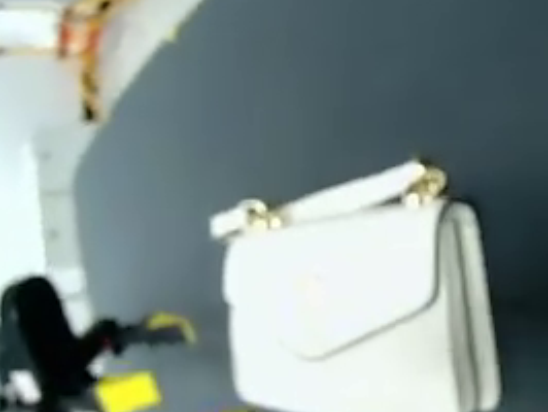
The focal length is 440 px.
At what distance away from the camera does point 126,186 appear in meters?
0.679

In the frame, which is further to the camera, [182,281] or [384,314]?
[182,281]

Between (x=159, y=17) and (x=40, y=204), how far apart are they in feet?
4.198

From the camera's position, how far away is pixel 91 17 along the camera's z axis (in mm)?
2977

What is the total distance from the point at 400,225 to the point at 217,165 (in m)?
0.270

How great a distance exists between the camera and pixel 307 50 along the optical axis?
0.354 metres

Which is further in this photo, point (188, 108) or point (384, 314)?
point (188, 108)

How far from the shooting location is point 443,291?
0.206 metres

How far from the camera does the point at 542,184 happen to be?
8.26 inches

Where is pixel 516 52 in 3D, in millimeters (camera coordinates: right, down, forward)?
(135, -96, 219)

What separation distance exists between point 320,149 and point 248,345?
16.2 centimetres

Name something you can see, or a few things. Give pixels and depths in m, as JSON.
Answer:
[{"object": "strap", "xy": [324, 202], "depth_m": 0.332}, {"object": "bag", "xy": [355, 326], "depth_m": 0.242}]

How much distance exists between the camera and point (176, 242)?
1.783 ft

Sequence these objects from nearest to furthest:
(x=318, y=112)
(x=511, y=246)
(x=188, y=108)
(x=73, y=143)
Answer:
(x=511, y=246)
(x=318, y=112)
(x=188, y=108)
(x=73, y=143)

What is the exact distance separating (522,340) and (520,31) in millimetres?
190

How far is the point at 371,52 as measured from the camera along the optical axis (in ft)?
0.991

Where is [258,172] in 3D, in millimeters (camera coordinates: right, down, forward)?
(-15, -31, 404)

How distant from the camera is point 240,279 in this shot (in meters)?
0.340
